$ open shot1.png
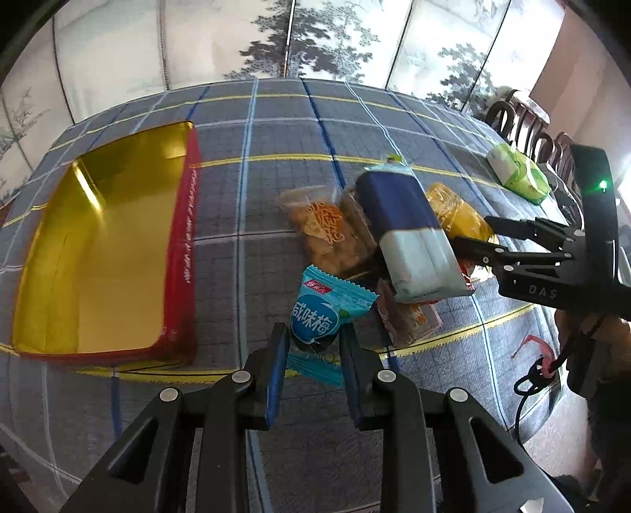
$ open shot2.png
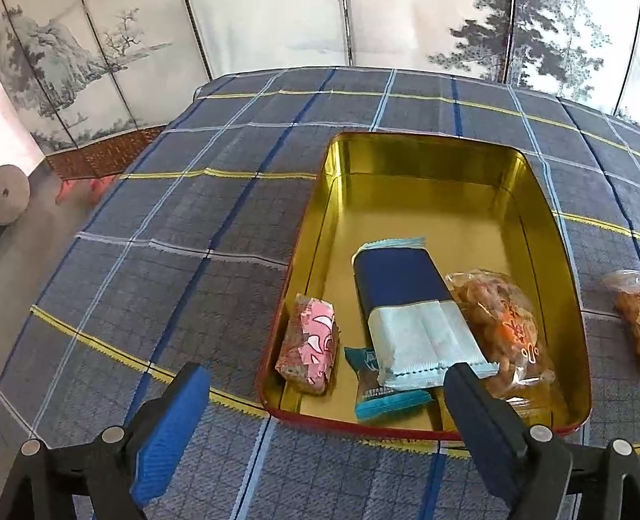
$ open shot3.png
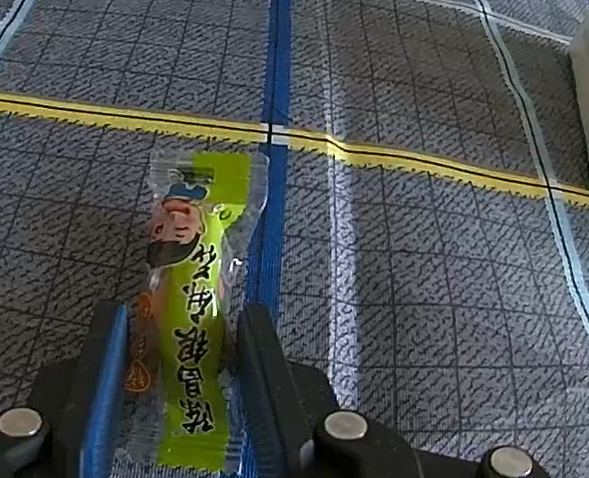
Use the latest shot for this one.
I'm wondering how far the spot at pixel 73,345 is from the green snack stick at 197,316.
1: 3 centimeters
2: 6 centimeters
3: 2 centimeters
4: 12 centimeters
1
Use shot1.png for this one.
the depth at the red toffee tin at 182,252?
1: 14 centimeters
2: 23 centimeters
1
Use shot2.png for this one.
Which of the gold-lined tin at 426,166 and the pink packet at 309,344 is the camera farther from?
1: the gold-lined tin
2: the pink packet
1
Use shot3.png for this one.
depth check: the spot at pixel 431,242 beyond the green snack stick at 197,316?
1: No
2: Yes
2
